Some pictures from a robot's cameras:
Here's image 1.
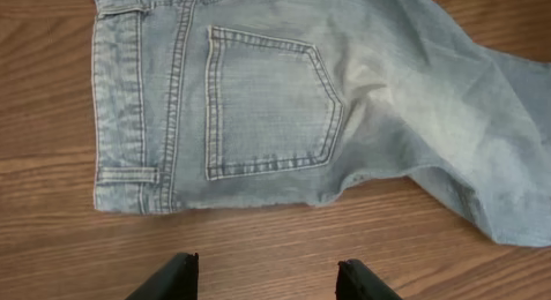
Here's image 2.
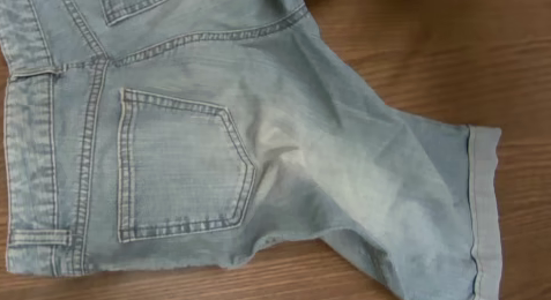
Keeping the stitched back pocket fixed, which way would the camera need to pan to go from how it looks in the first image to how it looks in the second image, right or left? Right
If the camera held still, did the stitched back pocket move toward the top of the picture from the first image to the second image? No
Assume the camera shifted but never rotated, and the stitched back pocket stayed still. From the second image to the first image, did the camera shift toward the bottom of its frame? Yes
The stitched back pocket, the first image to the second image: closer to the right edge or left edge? Left edge
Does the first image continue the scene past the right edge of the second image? No
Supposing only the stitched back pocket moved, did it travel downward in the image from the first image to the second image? Yes
